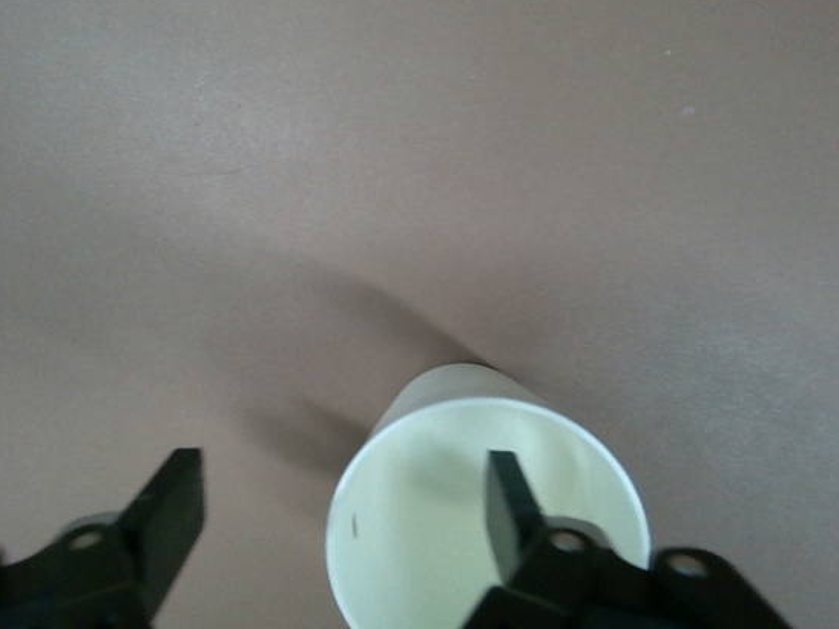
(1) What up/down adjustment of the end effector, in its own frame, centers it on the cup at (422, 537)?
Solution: Down: 3.3 centimetres.
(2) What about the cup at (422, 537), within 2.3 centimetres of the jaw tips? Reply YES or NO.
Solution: NO.
